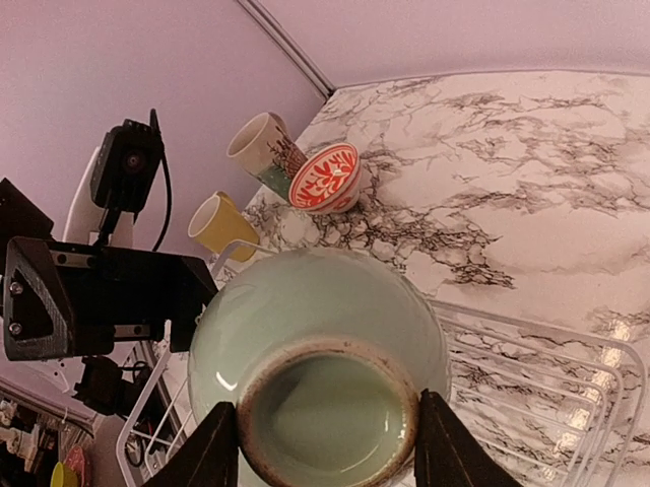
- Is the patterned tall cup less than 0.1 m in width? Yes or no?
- yes
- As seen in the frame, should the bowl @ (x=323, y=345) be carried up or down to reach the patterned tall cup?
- up
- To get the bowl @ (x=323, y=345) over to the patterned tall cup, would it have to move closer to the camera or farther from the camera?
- farther
